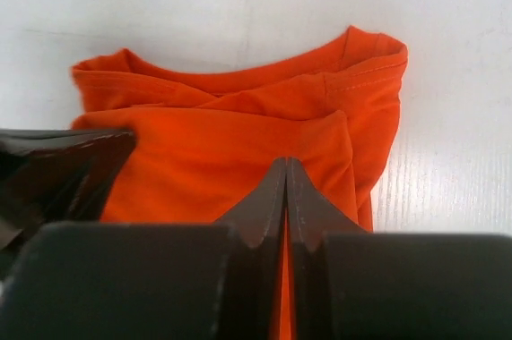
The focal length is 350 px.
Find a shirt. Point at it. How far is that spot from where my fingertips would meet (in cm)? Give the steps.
Where the fingertips would meet: at (288, 164), depth ≈ 14.9 cm
Shirt: at (224, 152), depth ≈ 25.7 cm
Ahead = object depth - fingertip depth = 25.7 - 14.9 = 10.8 cm
Right of the fingertips ≈ -4.8 cm
Down from the fingertips ≈ 0.4 cm
Total distance = √(ahead² + right² + down²) = √(10.8² + (-4.8)² + 0.4²) = 11.8 cm
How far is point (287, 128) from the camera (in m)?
0.260
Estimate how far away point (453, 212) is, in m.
0.273
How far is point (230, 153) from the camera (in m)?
0.257
